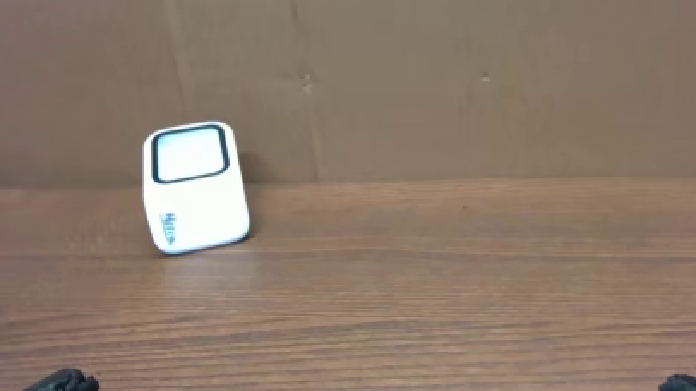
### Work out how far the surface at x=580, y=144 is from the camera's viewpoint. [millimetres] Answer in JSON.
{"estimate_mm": 577}

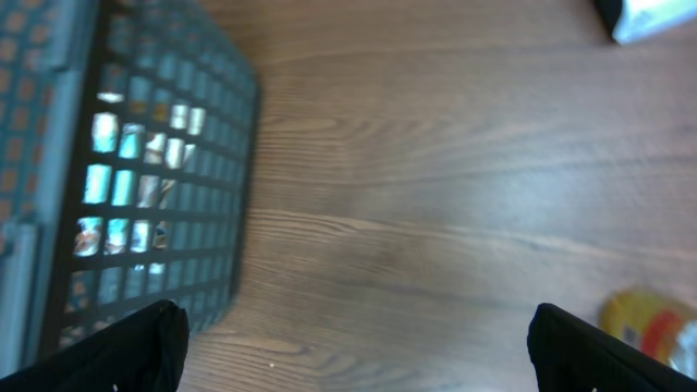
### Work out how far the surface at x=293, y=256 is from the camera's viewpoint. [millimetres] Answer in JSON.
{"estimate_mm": 446}

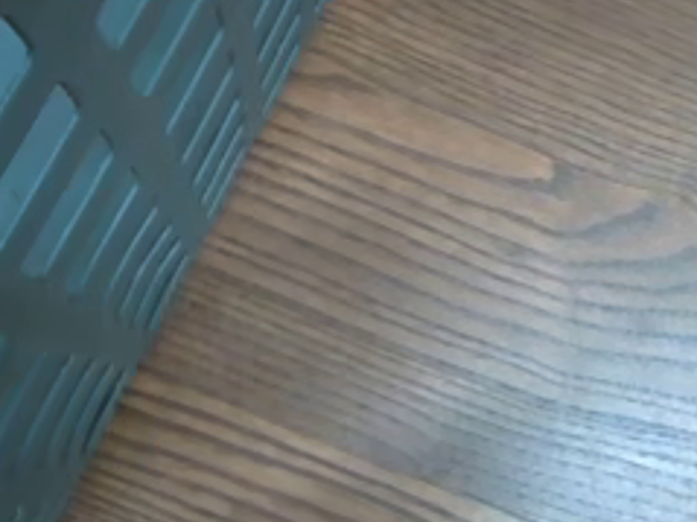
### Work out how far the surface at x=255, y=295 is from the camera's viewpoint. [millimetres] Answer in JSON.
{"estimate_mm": 334}

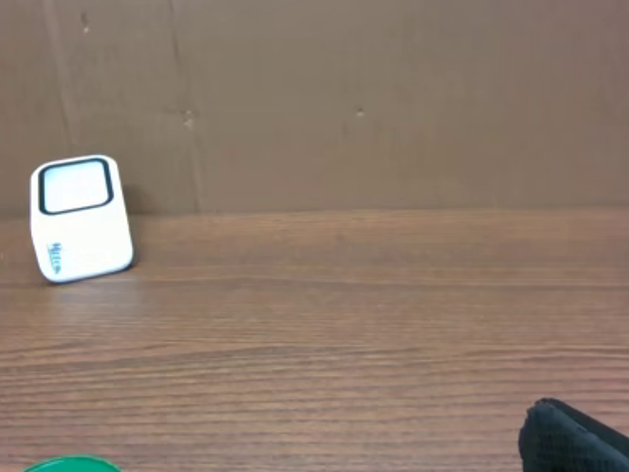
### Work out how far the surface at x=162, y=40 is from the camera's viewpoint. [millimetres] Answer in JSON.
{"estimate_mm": 559}

